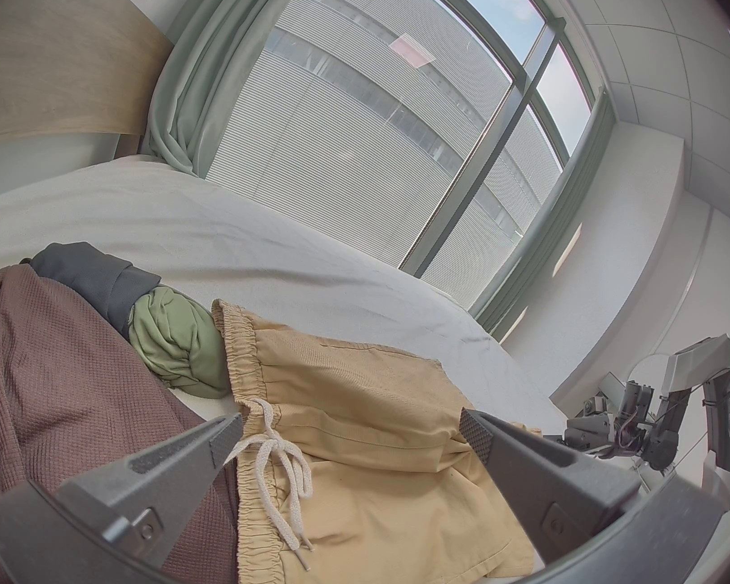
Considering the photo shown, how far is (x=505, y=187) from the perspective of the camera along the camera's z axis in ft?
4.704

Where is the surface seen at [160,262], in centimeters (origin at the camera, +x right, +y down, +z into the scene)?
(-29.7, -4.5, 26.7)

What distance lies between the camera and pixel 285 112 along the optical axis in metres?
0.889

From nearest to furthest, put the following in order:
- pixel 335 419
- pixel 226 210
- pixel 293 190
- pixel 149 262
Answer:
pixel 335 419 → pixel 149 262 → pixel 226 210 → pixel 293 190

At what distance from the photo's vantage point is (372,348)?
414mm

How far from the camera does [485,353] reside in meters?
0.865

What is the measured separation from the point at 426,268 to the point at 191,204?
1.318m

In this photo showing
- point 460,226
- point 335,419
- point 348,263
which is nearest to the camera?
point 335,419

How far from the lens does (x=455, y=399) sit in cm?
42.0

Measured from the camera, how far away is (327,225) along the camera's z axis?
1.251 metres

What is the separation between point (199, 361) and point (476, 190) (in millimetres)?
1594

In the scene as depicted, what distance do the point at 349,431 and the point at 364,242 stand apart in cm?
127.3

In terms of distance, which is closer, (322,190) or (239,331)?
(239,331)

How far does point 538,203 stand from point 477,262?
2.539 ft

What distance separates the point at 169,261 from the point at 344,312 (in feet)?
1.104

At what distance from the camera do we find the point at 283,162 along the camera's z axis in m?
1.003

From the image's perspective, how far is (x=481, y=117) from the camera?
122.8 centimetres

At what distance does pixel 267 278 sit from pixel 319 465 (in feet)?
1.106

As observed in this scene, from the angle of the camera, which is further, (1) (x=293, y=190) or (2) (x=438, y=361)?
(1) (x=293, y=190)

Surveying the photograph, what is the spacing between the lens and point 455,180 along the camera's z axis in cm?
139.5

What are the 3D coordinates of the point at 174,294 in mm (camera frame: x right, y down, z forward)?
(-207, 1, 207)

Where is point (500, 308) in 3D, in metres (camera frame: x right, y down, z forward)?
(1.156, 0.133, 1.846)

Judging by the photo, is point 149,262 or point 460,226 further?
point 460,226
